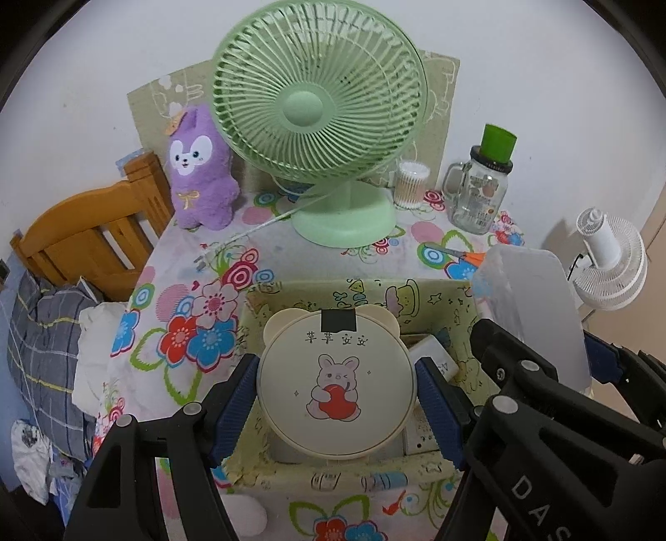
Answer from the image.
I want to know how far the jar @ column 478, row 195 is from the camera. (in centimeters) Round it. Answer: Close to 34 cm.
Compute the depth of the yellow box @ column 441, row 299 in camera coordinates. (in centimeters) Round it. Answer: Looks like 22 cm.
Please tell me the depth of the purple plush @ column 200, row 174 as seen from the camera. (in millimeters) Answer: Depth: 334 mm.
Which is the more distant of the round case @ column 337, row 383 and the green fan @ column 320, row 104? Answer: The green fan lies farther out.
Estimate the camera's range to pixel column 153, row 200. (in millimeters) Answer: Roughly 408 mm.
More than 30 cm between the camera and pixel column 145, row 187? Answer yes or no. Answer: Yes.
